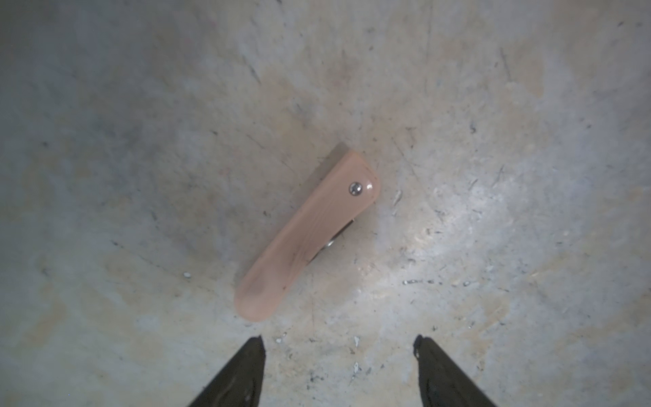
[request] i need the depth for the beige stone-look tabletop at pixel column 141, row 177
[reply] roughly 10.7cm
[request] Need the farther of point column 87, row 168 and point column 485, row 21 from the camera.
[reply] point column 87, row 168
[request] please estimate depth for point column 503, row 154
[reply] roughly 9.6cm
